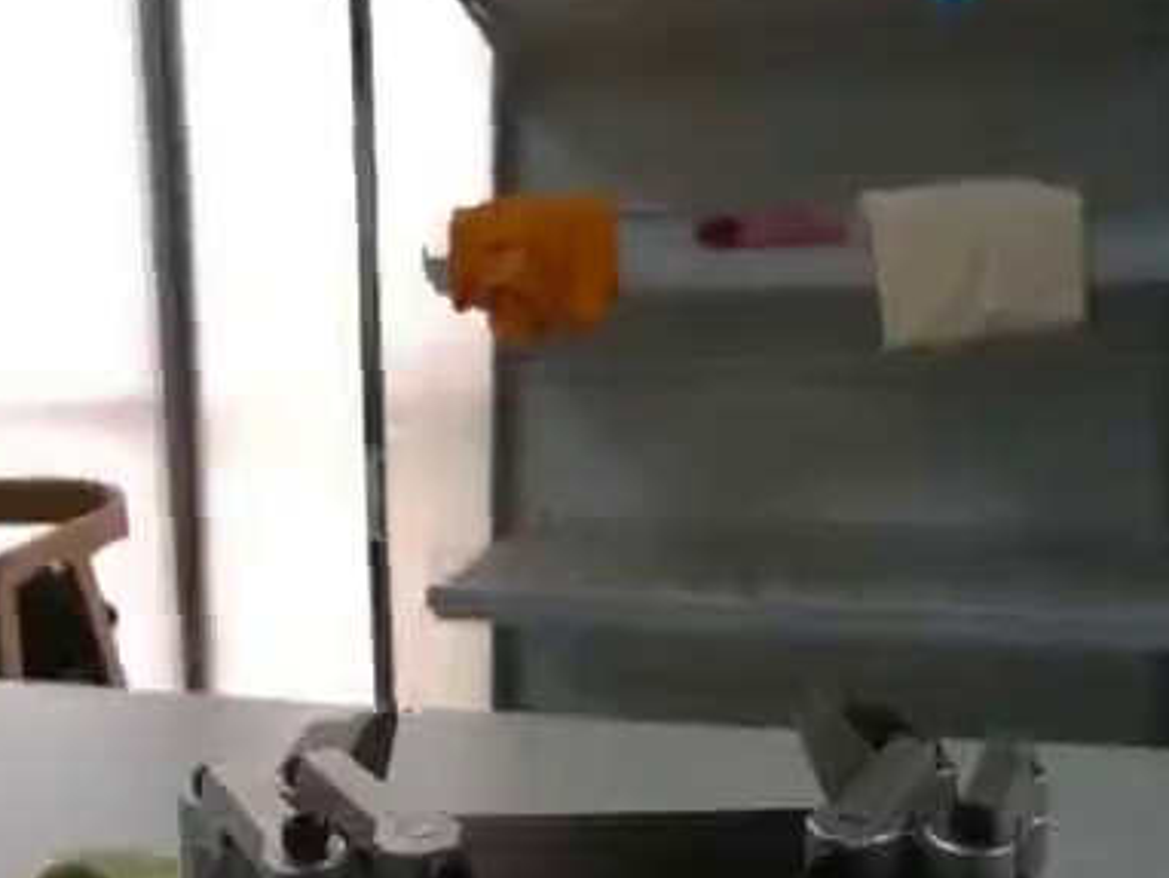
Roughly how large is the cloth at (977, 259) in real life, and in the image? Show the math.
Real size ≈ 19.6 cm
Edge pixels: (875, 272), (1085, 247)
Size in pixels = √((1085 - 875)² + (272 - 247)²) = 211 px
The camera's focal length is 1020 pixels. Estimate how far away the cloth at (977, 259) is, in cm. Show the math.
Distance = focal length · real size / size in pixels = 1020 · 19.6 / 211 = 94.7 cm
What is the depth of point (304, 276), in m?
1.760
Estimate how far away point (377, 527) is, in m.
1.039
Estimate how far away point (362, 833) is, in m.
0.148
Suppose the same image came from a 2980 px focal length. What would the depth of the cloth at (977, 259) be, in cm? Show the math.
Distance = focal length · real size / size in pixels = 2980 · 19.6 / 211 = 276.8 cm
